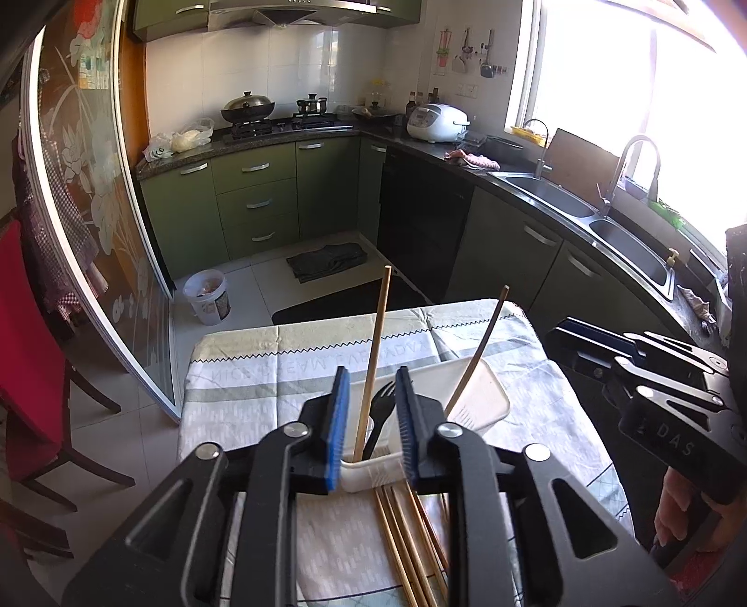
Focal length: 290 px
- Suppose the right side of the image were blacked out. Would the white bin at (211, 306) be hidden?
= no
- Where should a highlight box go to cover the white bin at (211, 306), left or right?
= left
